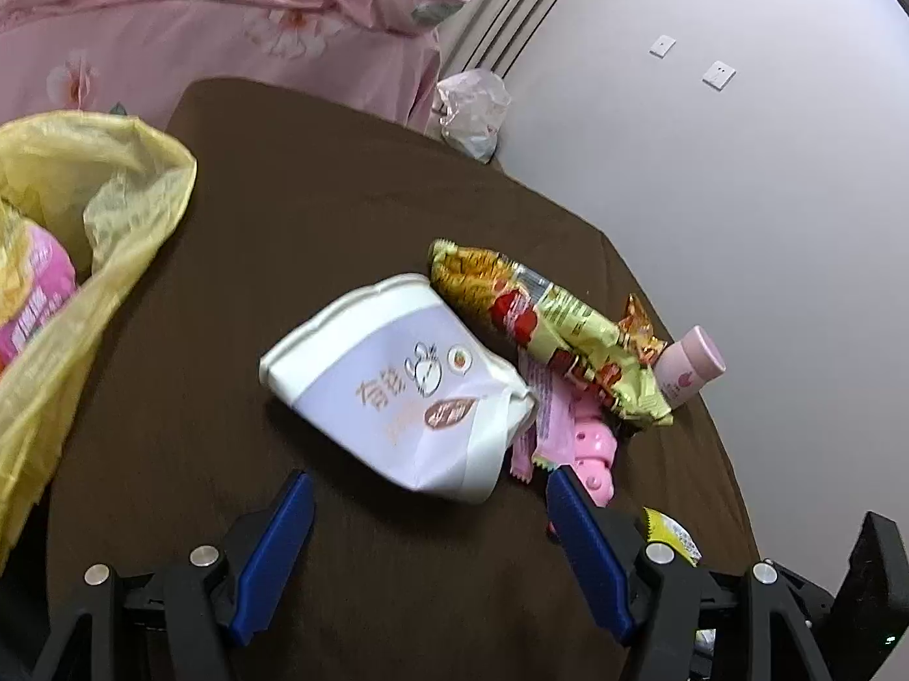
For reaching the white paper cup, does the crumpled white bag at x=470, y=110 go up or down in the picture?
down
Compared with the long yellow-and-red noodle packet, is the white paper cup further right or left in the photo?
left
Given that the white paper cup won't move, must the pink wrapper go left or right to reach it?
left
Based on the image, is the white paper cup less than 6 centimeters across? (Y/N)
N
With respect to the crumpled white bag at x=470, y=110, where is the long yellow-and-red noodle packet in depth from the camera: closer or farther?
closer
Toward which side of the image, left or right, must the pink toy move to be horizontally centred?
left
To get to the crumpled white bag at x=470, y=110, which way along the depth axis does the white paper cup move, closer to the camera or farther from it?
farther
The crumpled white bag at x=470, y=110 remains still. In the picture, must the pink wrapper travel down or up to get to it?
up
